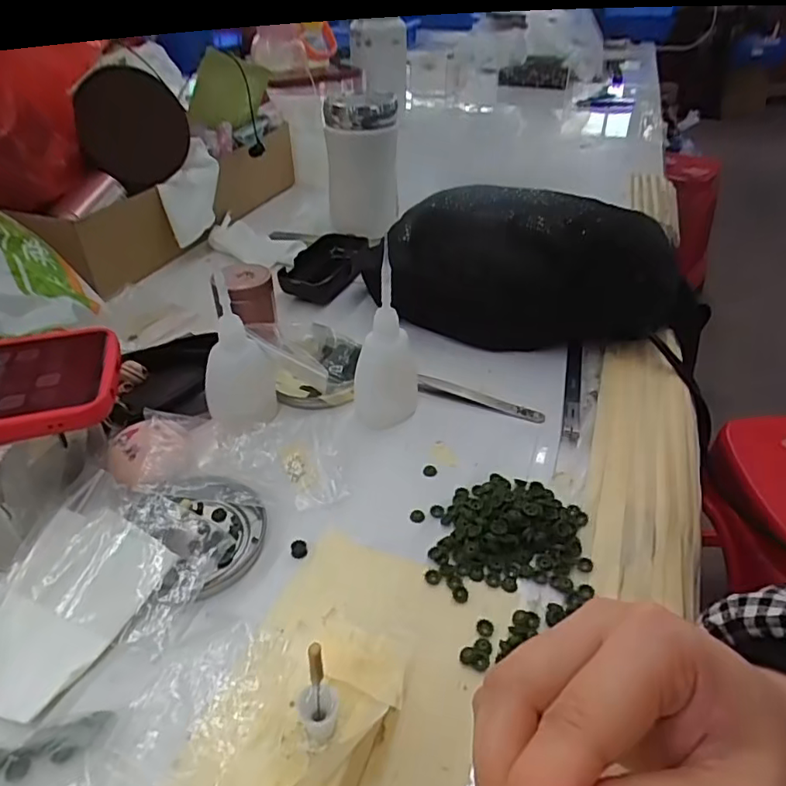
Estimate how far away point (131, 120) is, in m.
0.539
